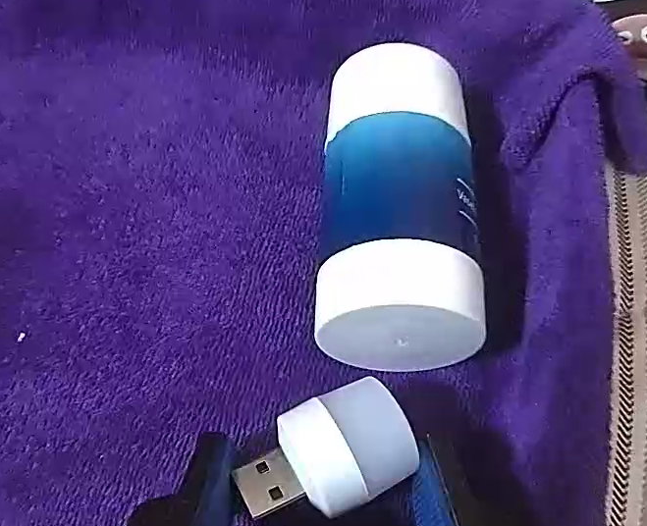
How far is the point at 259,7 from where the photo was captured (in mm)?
172

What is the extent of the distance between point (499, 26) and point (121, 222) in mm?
118

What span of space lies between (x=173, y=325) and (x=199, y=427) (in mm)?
27

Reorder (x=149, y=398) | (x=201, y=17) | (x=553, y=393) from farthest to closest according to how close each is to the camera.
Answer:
(x=201, y=17) > (x=149, y=398) > (x=553, y=393)

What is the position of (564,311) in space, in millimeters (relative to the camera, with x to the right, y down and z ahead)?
(49, 9, 116)

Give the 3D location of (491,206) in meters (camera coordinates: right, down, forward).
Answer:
(0.044, -0.015, 0.154)

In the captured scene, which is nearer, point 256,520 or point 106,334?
point 256,520

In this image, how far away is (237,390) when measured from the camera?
0.447 feet

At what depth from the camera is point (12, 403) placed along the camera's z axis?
135 millimetres

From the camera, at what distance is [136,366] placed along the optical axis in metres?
0.139

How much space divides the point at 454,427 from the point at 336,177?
6.2 centimetres

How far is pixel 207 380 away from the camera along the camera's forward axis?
137mm

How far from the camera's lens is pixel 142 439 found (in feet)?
0.427

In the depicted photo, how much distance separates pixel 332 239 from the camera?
4.92 inches

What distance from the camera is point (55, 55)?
0.194 m

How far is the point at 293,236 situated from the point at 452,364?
54 mm

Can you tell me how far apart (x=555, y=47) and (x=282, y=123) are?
0.081 metres

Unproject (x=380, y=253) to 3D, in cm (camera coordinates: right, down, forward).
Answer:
(1.1, -0.2, 11.4)

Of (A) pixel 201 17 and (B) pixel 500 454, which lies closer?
(B) pixel 500 454

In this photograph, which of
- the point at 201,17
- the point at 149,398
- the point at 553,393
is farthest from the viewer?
the point at 201,17

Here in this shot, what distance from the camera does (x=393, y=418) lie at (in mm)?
111

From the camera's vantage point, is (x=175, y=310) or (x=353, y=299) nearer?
(x=353, y=299)

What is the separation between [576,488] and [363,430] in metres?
0.041
